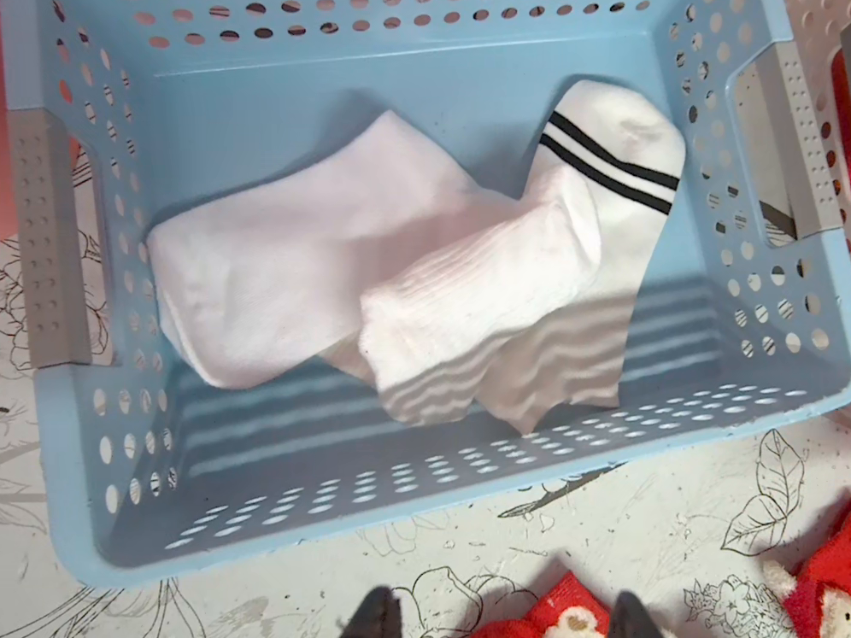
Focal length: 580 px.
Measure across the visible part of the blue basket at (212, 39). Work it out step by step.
Actual size: about 29.3 cm
Opposite edges: (22, 258), (825, 169)
Apparent size = sqrt((825 - 22)^2 + (258 - 169)^2) = 808 px
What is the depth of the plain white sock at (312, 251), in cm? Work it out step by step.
Actual size: about 14.5 cm
Opposite edges: (161, 328), (468, 174)
Apparent size = sqrt((468 - 161)^2 + (328 - 174)^2) = 343 px
Distance from the camera = focal length * actual size / apparent size = 580 * 14.5 / 343 = 24.5 cm
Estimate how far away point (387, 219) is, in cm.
26.9
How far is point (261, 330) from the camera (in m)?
0.250
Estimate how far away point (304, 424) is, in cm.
26.1
